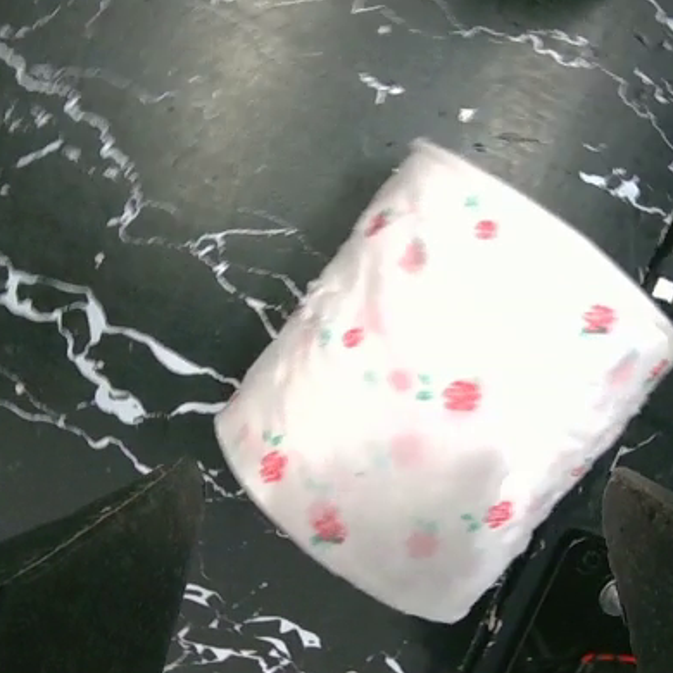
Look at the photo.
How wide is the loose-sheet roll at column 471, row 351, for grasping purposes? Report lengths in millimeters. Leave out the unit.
98
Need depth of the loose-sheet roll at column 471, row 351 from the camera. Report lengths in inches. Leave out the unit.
7.1
